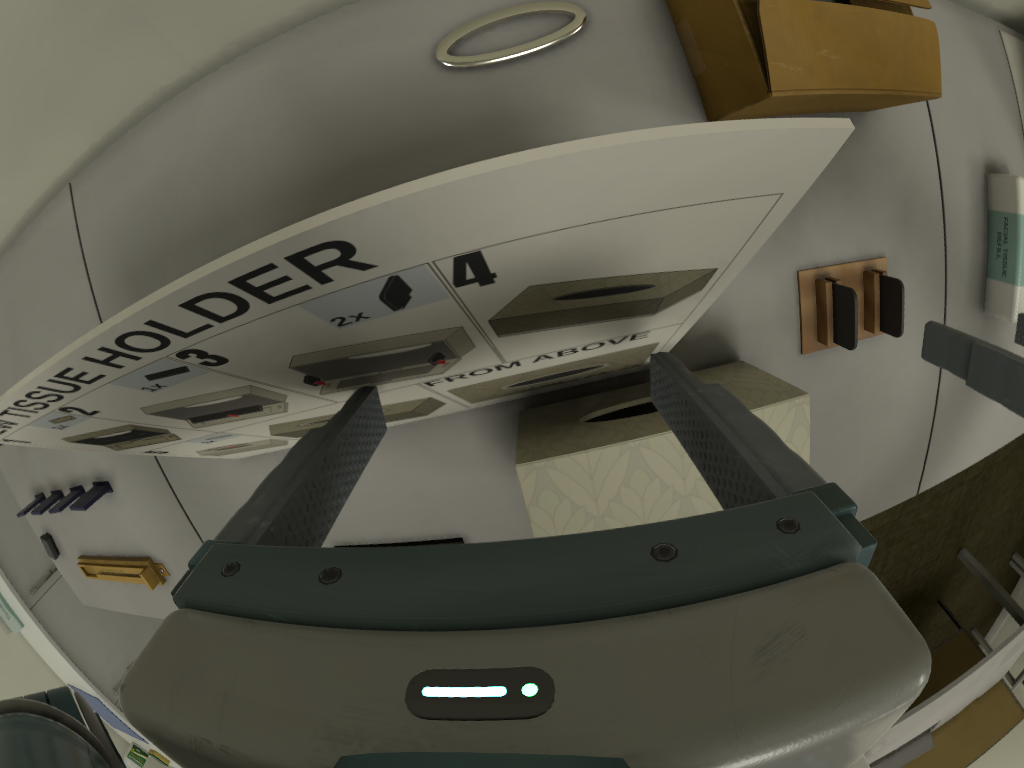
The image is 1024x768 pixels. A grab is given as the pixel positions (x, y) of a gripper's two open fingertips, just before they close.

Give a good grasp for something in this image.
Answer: [[871, 342], [877, 251]]

